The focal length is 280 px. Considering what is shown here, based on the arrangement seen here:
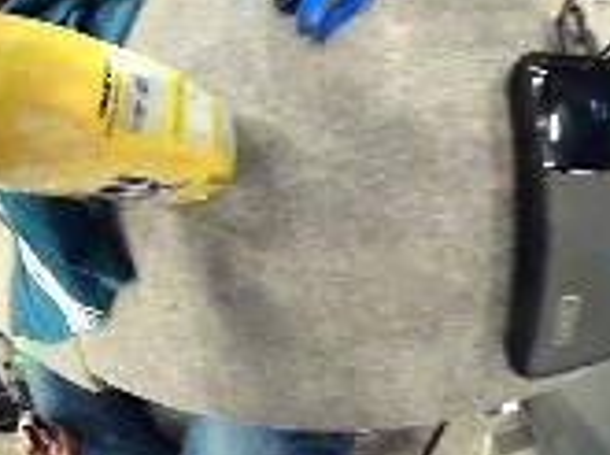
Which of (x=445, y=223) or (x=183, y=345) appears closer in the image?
(x=445, y=223)

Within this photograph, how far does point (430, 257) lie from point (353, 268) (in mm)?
37

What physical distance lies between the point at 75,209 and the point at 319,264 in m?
0.159

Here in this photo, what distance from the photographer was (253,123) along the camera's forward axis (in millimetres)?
143

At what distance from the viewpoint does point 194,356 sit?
17.1cm

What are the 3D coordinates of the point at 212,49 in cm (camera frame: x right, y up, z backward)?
(-6.0, 10.8, -14.5)

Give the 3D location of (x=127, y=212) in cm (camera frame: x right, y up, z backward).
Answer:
(-12.2, 0.4, -17.5)

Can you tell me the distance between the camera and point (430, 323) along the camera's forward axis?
0.131m

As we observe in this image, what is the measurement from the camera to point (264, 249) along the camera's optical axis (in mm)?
149

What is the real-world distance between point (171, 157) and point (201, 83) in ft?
0.280

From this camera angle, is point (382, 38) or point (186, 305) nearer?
point (382, 38)

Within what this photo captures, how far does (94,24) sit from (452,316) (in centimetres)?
33.2

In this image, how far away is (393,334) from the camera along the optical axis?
5.36 inches

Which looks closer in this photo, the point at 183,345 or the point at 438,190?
the point at 438,190

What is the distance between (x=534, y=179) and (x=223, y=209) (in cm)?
15.1

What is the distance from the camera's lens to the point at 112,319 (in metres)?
0.190

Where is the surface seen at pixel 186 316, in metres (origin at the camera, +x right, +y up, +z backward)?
(-0.071, -0.058, -0.168)

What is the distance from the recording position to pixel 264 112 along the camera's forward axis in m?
0.140

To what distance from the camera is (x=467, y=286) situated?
0.124 metres

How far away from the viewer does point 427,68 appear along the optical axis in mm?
114

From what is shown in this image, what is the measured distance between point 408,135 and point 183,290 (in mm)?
155
